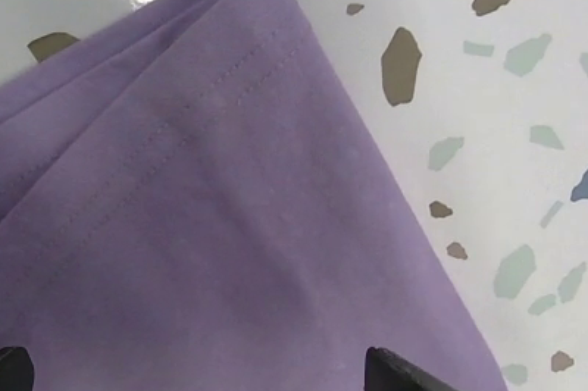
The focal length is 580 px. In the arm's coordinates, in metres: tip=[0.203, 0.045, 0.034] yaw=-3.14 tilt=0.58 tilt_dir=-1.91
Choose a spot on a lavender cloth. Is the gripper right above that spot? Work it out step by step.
Lavender cloth: at (169, 212)
Going straight down, the gripper lands at: (179, 320)
Error right in the image ≈ -0.003 m
Error up in the image ≈ 0.034 m
Image right, in the arm's axes = (cos(yaw), sin(yaw)) = (cos(-3.14), sin(-3.14)) = (-1.000, -0.002)
Image up, in the arm's axes = (-sin(yaw), cos(yaw)) = (0.002, -1.000)
Move = error right × image right + error up × image up = -0.003 × (-1.000, -0.002) + 0.034 × (0.002, -1.000) = (0.003, -0.034) m
Target = tip + move = (0.203, 0.045) + (0.003, -0.034) = (0.206, 0.011) m
Length of the move = √(0.003² + (-0.034)²) = 0.034 m
Lined up (within 0.02 m)? 0.034 ≥ 0.02, so no
